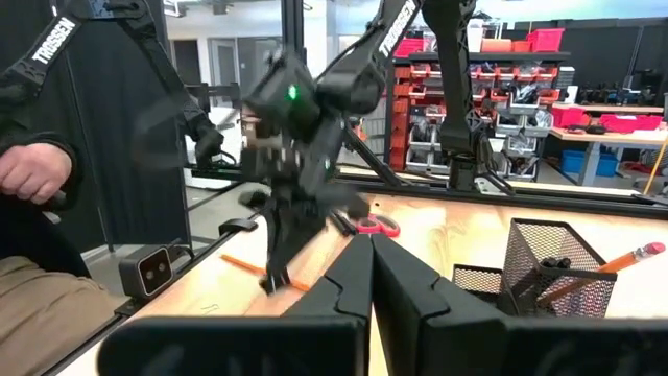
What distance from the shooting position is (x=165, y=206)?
6.199 feet

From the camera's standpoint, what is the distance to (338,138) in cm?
41.1

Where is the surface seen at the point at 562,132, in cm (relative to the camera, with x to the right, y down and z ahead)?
(127.8, -31.7, 189.0)

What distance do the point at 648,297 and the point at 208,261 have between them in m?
0.53

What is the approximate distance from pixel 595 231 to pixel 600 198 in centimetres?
14.1

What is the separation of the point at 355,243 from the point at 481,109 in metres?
2.09

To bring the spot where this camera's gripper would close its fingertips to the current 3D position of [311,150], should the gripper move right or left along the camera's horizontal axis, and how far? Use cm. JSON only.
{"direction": "left", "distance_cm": 3.7}

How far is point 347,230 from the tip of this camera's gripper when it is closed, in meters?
0.43

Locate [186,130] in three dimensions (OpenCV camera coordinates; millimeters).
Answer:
(-321, -126, 726)

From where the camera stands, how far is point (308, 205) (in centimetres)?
36.0

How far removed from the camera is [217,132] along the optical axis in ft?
2.48

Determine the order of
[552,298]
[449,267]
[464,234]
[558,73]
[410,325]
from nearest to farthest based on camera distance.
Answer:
[410,325] < [552,298] < [449,267] < [464,234] < [558,73]

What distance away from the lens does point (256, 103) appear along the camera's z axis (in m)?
0.34

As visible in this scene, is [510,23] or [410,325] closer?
[410,325]

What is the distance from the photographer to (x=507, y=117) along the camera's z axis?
6.248 feet

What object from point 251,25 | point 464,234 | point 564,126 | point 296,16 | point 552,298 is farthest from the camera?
point 251,25

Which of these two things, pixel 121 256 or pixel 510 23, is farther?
pixel 510 23

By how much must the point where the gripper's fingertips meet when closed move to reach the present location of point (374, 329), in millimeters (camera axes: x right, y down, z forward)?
(28, 120, 223)

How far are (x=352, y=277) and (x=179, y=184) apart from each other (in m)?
1.97

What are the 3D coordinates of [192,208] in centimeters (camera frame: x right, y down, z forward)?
(-107.5, 15.0, 254.1)

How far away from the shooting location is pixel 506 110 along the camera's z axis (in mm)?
1896

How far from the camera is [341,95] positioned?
15.67 inches

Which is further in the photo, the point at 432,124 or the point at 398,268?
the point at 432,124

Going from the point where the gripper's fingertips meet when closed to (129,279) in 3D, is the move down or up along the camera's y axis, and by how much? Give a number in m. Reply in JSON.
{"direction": "down", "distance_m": 0.077}

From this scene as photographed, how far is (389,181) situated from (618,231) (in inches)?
15.26

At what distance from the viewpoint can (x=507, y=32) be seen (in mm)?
3587

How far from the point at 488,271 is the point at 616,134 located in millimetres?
2048
